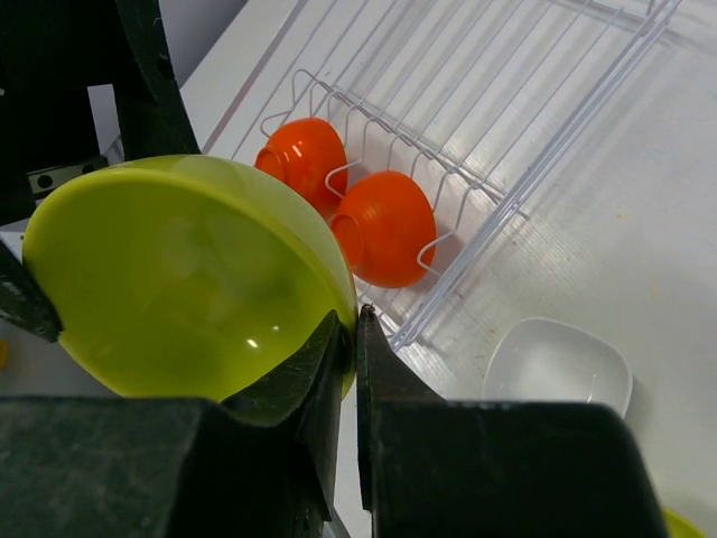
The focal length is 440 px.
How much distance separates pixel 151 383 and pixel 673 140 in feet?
1.42

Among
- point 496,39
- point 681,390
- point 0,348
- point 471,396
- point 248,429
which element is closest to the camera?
point 248,429

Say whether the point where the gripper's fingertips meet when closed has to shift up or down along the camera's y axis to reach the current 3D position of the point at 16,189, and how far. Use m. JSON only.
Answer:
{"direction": "up", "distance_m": 0.050}

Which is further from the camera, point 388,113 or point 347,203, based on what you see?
point 388,113

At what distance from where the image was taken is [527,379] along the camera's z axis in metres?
0.39

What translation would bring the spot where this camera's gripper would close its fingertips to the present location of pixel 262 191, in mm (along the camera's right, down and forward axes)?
(-26, -41, -17)

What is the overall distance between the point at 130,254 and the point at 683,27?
47.8 centimetres

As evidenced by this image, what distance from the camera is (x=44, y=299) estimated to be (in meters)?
0.14

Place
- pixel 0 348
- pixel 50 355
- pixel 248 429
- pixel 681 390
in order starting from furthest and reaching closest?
pixel 0 348, pixel 50 355, pixel 681 390, pixel 248 429

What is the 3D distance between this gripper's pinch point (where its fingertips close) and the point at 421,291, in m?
0.31

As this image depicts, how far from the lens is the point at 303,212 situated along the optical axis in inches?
5.66

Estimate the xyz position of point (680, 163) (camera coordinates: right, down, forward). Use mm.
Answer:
(266, -88, 369)

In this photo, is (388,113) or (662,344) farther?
(388,113)

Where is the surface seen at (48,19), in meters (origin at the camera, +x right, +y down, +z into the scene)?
(-0.121, -0.094, 0.166)

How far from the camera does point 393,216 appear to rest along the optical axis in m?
0.37

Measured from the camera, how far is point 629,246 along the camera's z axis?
0.38 metres

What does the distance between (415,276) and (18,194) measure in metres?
0.29

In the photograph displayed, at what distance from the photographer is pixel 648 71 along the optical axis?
0.39 metres

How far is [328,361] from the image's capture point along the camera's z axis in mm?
100

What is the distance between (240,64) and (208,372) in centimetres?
58.4

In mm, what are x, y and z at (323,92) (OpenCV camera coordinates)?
(-57, -222, 561)

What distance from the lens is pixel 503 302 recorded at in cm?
41.7

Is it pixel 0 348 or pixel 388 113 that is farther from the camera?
pixel 0 348

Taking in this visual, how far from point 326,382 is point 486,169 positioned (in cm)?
39.8

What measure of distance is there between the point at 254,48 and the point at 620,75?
481 mm

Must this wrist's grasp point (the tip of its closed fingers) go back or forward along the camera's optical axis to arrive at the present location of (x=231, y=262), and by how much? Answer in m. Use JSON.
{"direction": "forward", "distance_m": 0.039}

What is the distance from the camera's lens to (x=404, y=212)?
372mm
